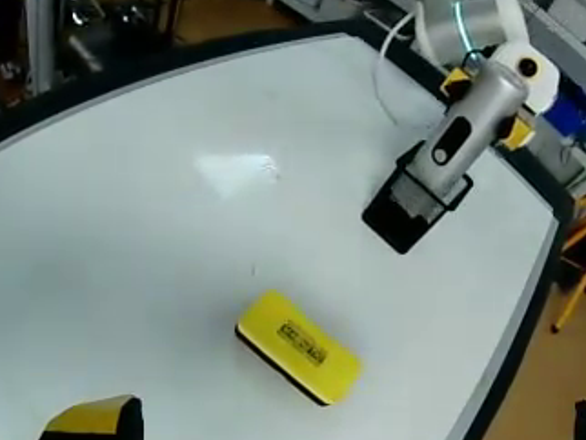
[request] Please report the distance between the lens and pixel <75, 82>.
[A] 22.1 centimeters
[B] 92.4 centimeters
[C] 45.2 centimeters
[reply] C
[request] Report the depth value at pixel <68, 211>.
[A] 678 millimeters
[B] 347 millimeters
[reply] B
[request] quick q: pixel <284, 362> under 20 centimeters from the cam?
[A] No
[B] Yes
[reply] A
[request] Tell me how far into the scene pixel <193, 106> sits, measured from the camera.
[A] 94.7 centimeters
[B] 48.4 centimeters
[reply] B
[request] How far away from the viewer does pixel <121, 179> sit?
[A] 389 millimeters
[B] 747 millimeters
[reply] A
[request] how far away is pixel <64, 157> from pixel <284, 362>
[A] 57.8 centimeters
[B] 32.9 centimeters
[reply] B
